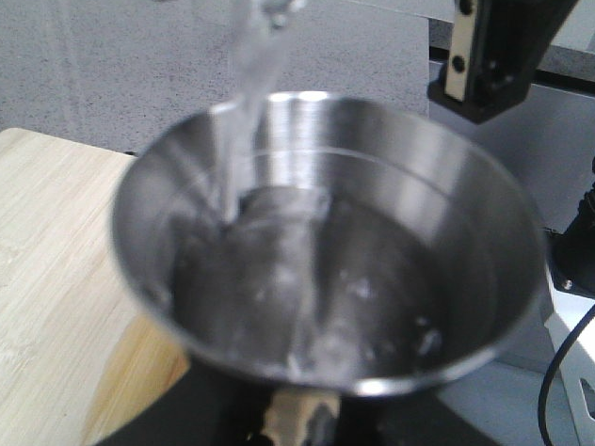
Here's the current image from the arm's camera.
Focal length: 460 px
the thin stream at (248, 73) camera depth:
12.3 cm
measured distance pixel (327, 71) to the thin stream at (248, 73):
39.8 cm
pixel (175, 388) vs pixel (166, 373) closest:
pixel (175, 388)
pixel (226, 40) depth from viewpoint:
51.6 cm
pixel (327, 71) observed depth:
49.8 cm
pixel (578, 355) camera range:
36.2 cm
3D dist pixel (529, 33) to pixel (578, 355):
33.7 cm
